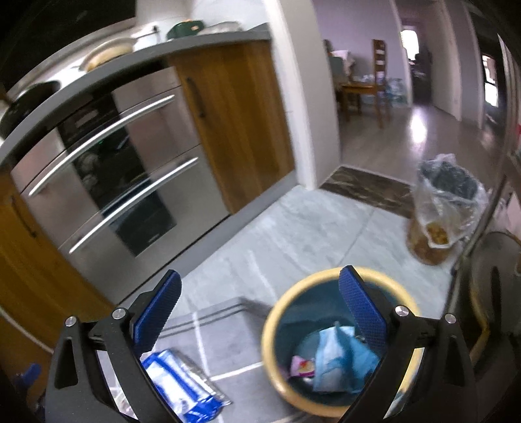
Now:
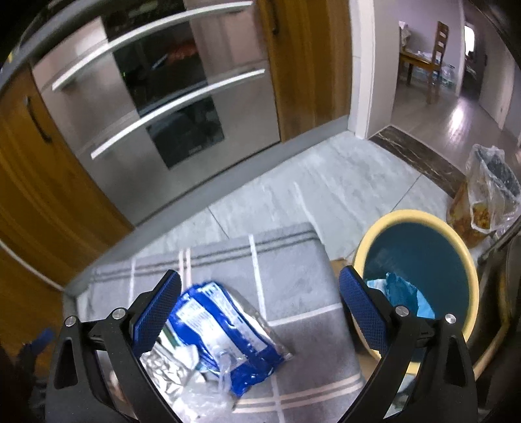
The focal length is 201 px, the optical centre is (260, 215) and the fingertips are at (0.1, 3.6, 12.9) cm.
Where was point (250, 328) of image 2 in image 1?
[195, 382]
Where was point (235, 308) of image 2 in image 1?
[182, 368]
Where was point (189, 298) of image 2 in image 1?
[151, 362]
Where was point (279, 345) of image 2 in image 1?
[219, 394]
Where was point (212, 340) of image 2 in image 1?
[169, 391]
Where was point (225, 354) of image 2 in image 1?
[179, 401]
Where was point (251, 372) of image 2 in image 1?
[200, 414]
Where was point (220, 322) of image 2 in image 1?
[174, 378]
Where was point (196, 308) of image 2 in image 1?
[157, 369]
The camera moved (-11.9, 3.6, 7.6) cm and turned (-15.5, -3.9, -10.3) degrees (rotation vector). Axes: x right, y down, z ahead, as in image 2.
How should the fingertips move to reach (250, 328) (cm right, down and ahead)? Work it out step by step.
Match in image 1: (195, 382)
Lens distortion: too large to triangulate
Depth by eye ≈ 22.5 cm
Right of the camera ≈ -1.3 cm
Down from the camera ≈ 14.4 cm
Offset = (right, down, depth) − fingertips = (-1.3, 14.4, 22.5) − (0.1, 3.6, 12.9) = (-1.4, 10.8, 9.6) cm
Between the fingers? no
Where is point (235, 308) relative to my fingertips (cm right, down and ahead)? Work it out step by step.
Match in image 1: (182, 368)
Lens distortion: too large to triangulate
Depth by eye ≈ 23.9 cm
Right of the camera ≈ -3.3 cm
Down from the camera ≈ 12.1 cm
Offset = (right, down, depth) − fingertips = (-3.3, 12.1, 23.9) − (0.1, 3.6, 12.9) = (-3.4, 8.5, 11.0) cm
Between the fingers? no
